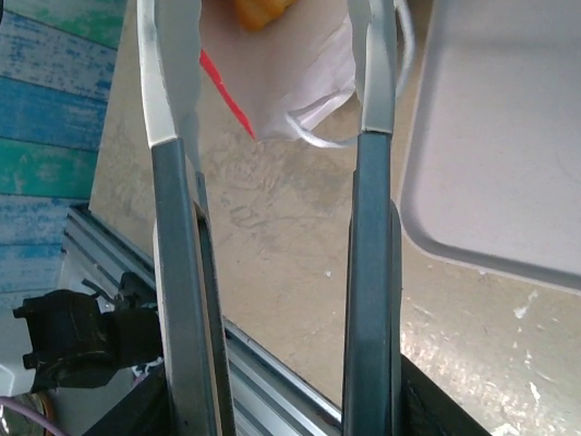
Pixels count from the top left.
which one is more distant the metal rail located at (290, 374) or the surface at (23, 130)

The surface at (23, 130).

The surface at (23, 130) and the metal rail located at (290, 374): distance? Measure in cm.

51.3 cm.

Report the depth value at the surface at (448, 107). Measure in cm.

27.8 cm.

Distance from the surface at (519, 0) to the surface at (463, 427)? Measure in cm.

27.1 cm.

